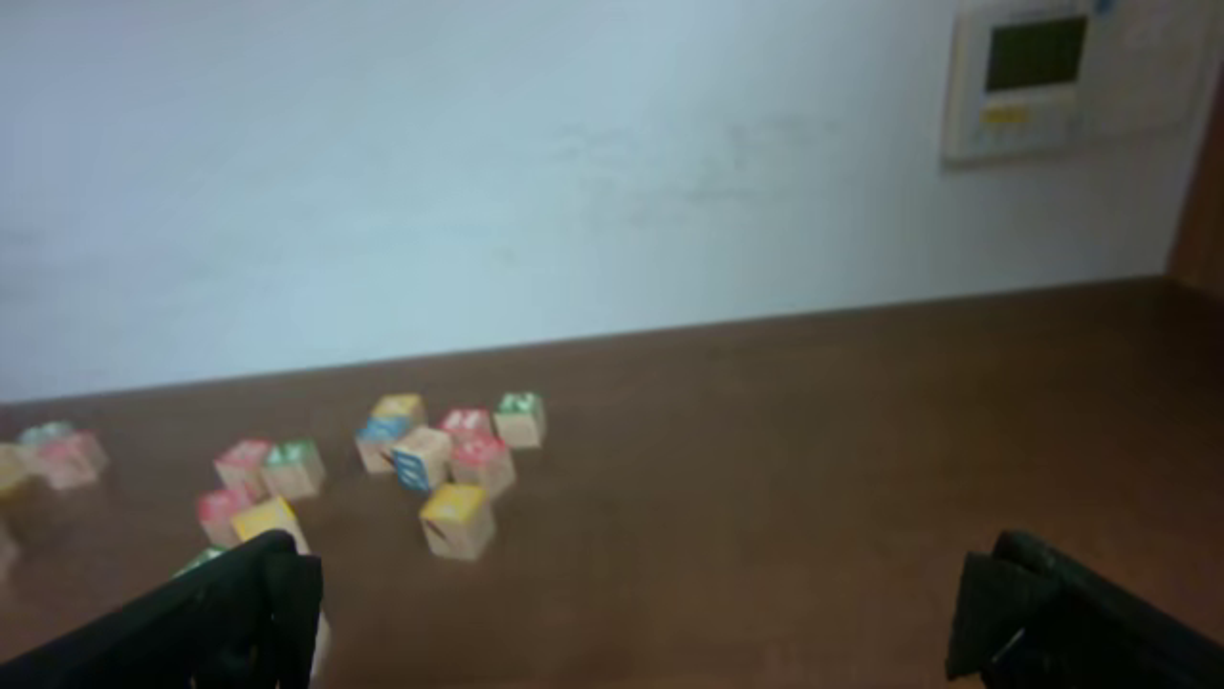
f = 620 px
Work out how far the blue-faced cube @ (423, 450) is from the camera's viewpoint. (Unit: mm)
432mm.
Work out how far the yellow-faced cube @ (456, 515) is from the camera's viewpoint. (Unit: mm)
364mm.
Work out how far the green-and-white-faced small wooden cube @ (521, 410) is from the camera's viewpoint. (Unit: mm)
468mm.
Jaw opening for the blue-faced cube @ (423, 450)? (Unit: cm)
3.8cm.
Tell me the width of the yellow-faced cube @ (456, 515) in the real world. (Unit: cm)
4.2cm.
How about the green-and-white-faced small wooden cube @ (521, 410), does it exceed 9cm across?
No.
